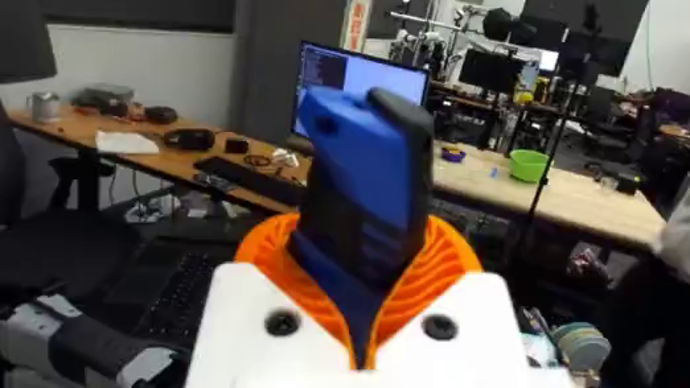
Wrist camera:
distance camera the point at 243,4
[A] 3.2 m [B] 5.6 m
A

I want to know how far the point at 204,254 is from the camera.
[A] 0.4 m [B] 0.7 m [C] 1.7 m [D] 1.0 m
D

I'm trying to tell which is farther from the camera, the point at 11,87 or the point at 329,17.
[A] the point at 11,87 [B] the point at 329,17
B

The point at 221,24: more than 1.8 m from the lens or not?
[A] Yes [B] No
A

